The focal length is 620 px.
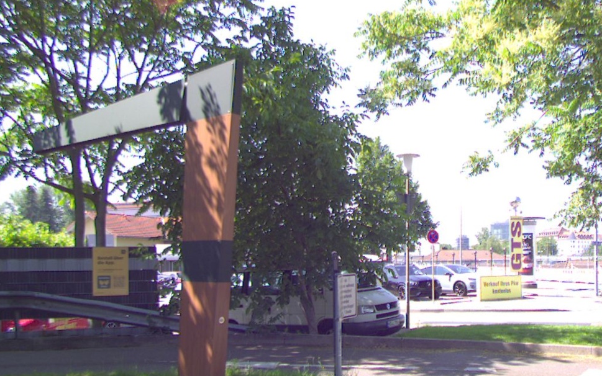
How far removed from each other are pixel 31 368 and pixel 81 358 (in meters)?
1.01

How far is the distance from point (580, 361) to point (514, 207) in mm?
21550

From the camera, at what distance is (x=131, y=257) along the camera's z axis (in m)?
11.4

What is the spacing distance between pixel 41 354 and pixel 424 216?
70.9 meters

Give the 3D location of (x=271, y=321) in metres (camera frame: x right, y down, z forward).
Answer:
(-0.63, 2.80, 13.30)

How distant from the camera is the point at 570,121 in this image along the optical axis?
38.2 ft

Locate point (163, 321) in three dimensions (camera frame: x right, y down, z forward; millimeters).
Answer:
(-4853, 4622, 22217)

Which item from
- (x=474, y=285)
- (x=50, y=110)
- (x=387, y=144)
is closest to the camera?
(x=50, y=110)

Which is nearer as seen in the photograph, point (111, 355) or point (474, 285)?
point (111, 355)

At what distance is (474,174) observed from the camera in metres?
15.0

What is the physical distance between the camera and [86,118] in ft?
26.4

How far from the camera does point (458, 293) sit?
99.4 ft

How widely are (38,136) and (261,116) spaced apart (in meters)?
3.07

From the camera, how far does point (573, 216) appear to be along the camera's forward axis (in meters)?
13.1

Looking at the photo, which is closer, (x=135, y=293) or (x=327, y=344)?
(x=327, y=344)

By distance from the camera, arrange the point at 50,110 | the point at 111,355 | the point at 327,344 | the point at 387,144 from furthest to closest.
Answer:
the point at 387,144
the point at 50,110
the point at 327,344
the point at 111,355

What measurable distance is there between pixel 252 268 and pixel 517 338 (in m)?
4.87

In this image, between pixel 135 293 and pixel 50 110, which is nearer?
pixel 135 293

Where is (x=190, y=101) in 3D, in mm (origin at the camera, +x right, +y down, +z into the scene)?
(-1130, -848, 6666)

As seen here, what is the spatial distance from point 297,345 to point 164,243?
2123 inches

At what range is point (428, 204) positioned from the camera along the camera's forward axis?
78.2 meters

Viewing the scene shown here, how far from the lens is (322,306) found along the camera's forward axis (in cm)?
1250

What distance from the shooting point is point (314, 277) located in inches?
424
